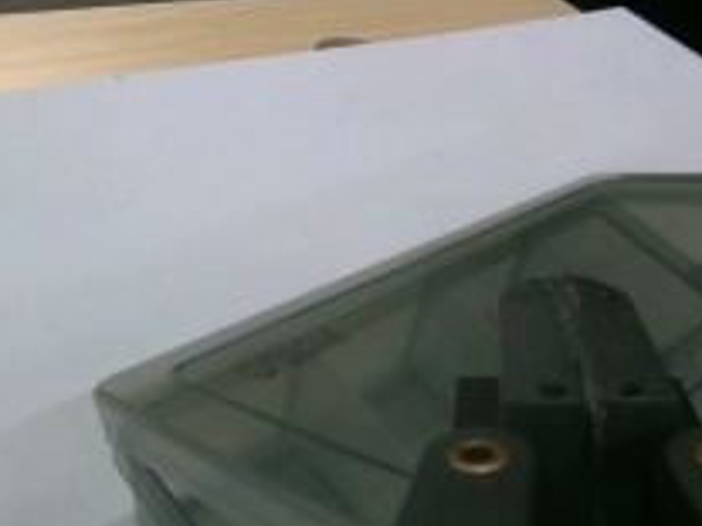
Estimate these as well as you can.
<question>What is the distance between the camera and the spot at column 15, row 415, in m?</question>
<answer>0.220 metres</answer>
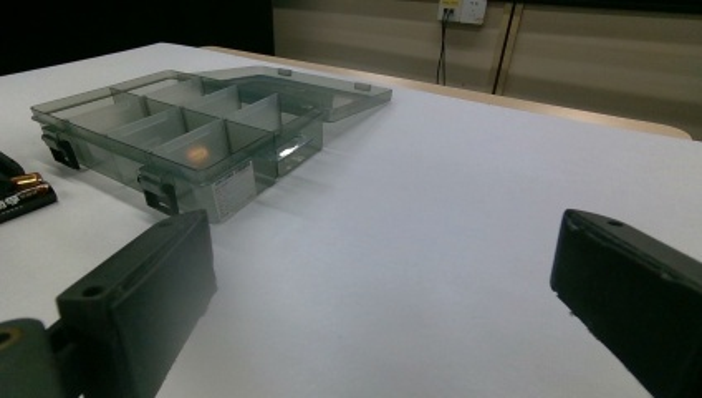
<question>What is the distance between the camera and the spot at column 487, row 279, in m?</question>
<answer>0.193 metres</answer>
